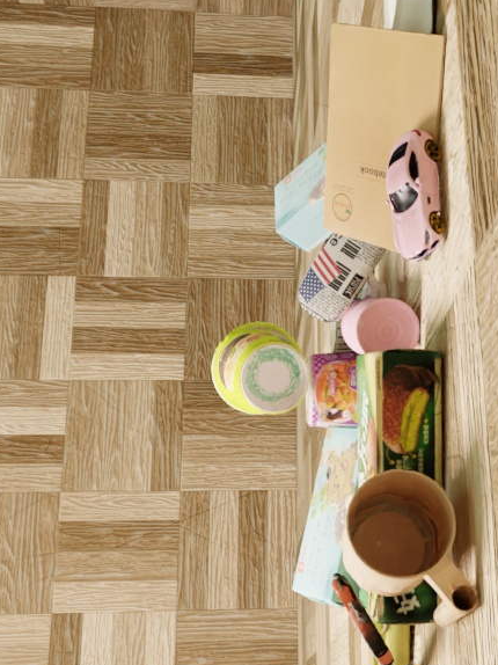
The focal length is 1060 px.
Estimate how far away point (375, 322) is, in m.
1.11
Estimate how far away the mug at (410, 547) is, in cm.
84.2
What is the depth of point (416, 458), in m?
0.94
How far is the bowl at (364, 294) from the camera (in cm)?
130.0
